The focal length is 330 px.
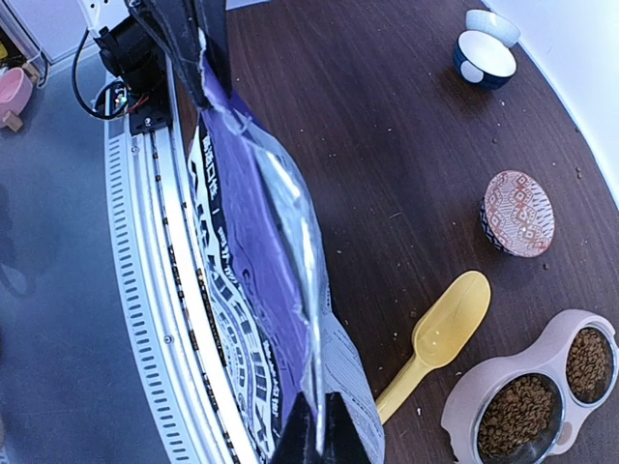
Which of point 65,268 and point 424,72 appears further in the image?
point 424,72

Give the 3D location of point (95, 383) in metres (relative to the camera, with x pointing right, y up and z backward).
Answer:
(-0.286, -0.200, -0.330)

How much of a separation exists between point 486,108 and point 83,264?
664mm

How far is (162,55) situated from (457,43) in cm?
47.0

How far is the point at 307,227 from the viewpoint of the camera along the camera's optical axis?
7.3cm

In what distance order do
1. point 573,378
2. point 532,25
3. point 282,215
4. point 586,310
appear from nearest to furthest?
point 282,215, point 573,378, point 586,310, point 532,25

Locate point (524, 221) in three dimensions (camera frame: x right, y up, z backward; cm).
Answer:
(29.7, 1.1, -40.0)

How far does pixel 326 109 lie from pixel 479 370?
0.410 meters

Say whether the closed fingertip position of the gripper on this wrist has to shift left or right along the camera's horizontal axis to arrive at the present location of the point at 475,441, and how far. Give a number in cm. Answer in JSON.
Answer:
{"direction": "right", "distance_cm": 17.4}

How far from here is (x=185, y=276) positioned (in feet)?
1.249

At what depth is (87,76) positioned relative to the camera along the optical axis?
46.9cm

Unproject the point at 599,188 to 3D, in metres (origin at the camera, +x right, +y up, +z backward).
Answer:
(0.531, 0.078, -0.448)

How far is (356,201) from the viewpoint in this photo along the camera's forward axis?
416 millimetres

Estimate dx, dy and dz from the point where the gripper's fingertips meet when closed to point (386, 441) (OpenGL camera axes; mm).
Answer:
(85, -199, -240)

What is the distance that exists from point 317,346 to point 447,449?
39.7 cm

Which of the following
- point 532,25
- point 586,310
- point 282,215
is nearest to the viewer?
point 282,215

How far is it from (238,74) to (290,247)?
1.586 ft

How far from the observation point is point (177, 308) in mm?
367

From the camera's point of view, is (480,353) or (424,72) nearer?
(480,353)

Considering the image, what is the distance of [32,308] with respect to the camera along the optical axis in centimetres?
34.9

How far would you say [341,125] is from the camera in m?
0.449

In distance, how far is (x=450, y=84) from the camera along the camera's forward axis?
486 mm

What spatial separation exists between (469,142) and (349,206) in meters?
0.222

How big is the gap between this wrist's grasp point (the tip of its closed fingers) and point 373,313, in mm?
296

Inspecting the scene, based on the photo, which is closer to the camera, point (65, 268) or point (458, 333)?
point (458, 333)

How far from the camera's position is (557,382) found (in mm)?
294

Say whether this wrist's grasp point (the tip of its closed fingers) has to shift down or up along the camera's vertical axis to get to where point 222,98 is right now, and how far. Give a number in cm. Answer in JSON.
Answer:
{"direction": "up", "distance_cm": 9.1}
